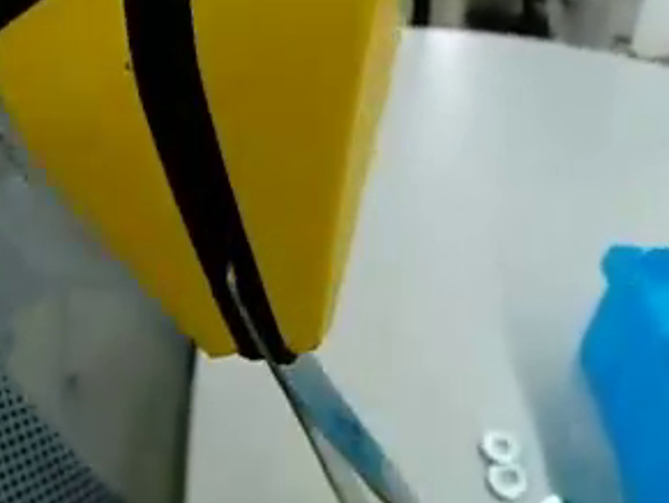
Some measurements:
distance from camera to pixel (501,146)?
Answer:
347 mm
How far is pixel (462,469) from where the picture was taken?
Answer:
156 mm
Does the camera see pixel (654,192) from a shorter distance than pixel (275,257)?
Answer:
no
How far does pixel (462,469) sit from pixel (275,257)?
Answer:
141 mm
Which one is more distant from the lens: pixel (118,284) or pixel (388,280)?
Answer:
pixel (388,280)
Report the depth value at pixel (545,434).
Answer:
165 mm
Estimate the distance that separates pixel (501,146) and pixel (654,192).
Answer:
124 mm
